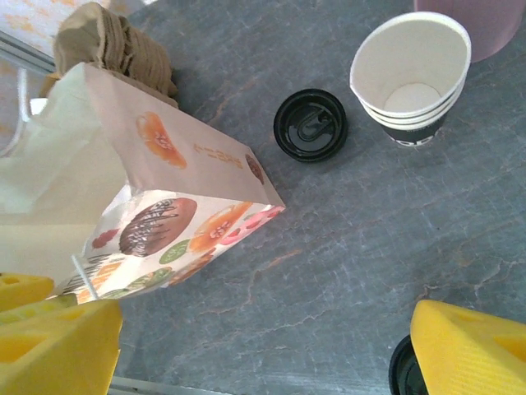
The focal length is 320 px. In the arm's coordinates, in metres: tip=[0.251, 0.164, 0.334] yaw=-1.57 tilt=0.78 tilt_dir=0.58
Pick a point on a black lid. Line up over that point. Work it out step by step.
Black lid: pixel (311, 131)
Where the gripper would land: (398, 269)
Offset right in the picture ≈ -0.089 m
Offset up in the picture ≈ 0.171 m
Picture right, in the arm's axes = (cos(yaw), sin(yaw)) = (cos(-1.57), sin(-1.57)) = (0.001, -1.000)
Picture up, in the arm's axes = (-sin(yaw), cos(yaw)) = (1.000, 0.001)
Move = offset right × picture right + offset up × picture up = -0.089 × (0.001, -1.000) + 0.171 × (1.000, 0.001) = (0.171, 0.089) m
Target = tip + move = (0.251, 0.164) + (0.171, 0.089) = (0.422, 0.253) m
Length of the move = √(0.171² + 0.089²) = 0.193 m
Lined up already (within 0.02 m)? 0.193 ≥ 0.02, so no
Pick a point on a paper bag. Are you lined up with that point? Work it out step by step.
Paper bag: pixel (198, 192)
Where the gripper would land: (398, 269)
Offset right in the picture ≈ -0.125 m
Offset up in the picture ≈ 0.066 m
Picture right, in the arm's axes = (cos(yaw), sin(yaw)) = (cos(-1.57), sin(-1.57)) = (0.001, -1.000)
Picture up, in the arm's axes = (-sin(yaw), cos(yaw)) = (1.000, 0.001)
Move = offset right × picture right + offset up × picture up = -0.125 × (0.001, -1.000) + 0.066 × (1.000, 0.001) = (0.066, 0.125) m
Target = tip + move = (0.251, 0.164) + (0.066, 0.125) = (0.317, 0.289) m
Length of the move = √(0.066² + 0.125²) = 0.141 m
Lined up (within 0.02 m)? 0.141 ≥ 0.02, so no
